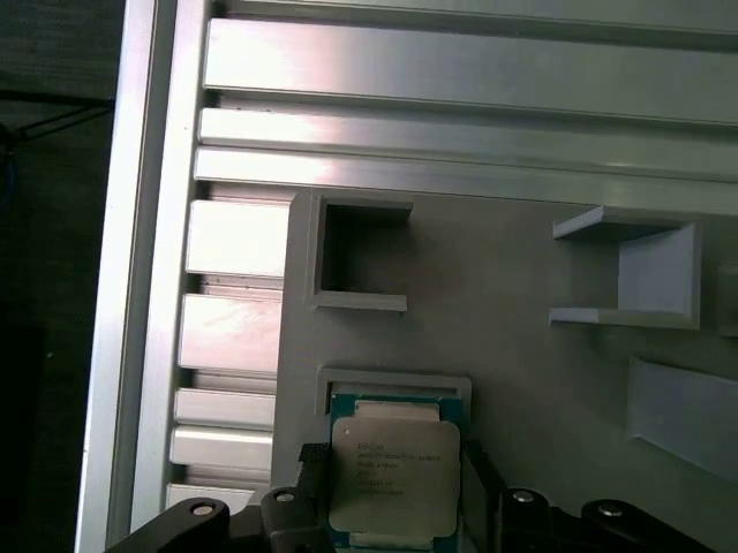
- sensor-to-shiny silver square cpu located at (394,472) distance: 15.0 cm
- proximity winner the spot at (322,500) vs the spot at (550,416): the spot at (322,500)
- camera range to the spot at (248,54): 19.6 cm
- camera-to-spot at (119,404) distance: 19.1 cm
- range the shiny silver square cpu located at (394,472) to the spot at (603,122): 16.7 cm
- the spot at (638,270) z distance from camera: 17.1 cm
